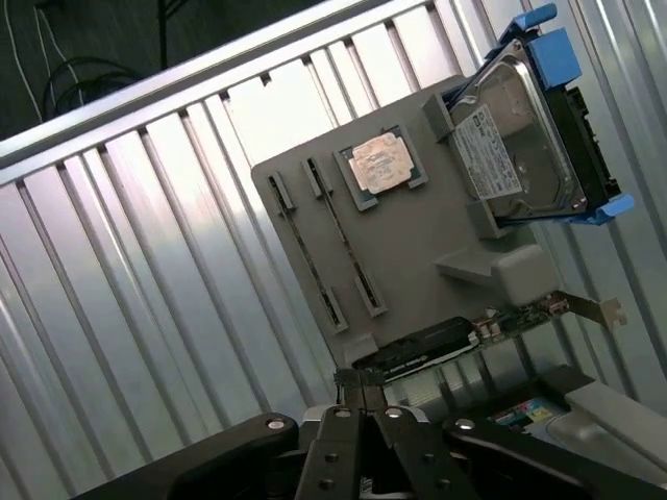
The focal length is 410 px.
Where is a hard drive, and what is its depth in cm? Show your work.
Pixel: (524, 143)
Edge pixels: (491, 60), (554, 217)
Apparent size = sqrt((554 - 491)^2 + (217 - 60)^2) = 169 px
True size ≈ 10.2 cm
Depth = focal length * true size / apparent size = 410 * 10.2 / 169 = 24.7 cm
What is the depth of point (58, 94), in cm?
119.3
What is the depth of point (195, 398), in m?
0.38
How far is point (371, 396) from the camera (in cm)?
12.7
